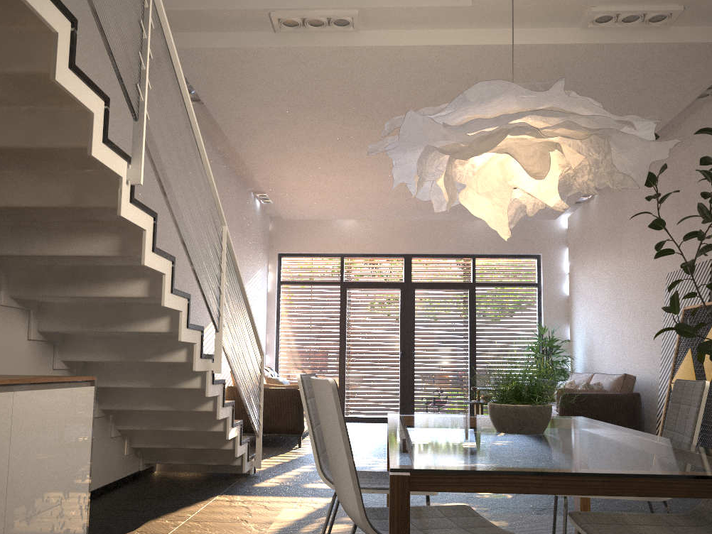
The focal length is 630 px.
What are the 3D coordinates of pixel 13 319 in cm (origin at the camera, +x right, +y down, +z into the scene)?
(-189, 29, 345)

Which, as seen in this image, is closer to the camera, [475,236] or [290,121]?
[290,121]

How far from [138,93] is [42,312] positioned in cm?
158

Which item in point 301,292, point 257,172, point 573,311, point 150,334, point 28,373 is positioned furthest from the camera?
point 301,292

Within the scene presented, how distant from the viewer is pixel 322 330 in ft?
35.8

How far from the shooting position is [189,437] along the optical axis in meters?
4.94

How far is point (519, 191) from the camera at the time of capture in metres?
2.64

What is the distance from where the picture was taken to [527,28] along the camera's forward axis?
4923mm

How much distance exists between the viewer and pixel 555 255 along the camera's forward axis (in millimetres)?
10756

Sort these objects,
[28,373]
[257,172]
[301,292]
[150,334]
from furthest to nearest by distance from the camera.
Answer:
[301,292] > [257,172] > [150,334] > [28,373]

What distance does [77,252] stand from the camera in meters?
3.09

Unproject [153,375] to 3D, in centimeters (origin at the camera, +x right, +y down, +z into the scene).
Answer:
(-135, 72, 415)

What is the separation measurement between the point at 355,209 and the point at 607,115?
306 inches

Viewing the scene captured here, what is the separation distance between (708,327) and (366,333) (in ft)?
19.6

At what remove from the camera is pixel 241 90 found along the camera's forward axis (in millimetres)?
5779

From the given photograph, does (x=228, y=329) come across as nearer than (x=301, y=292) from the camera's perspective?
Yes

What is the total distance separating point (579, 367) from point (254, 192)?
580 cm

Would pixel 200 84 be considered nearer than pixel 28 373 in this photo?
No

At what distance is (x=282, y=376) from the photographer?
10822mm

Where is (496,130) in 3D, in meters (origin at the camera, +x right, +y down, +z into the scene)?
(0.48, -0.47, 2.19)

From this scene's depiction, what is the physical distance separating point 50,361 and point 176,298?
1.04 m

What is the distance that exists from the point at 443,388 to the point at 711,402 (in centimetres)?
557

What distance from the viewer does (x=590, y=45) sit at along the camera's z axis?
4.92m
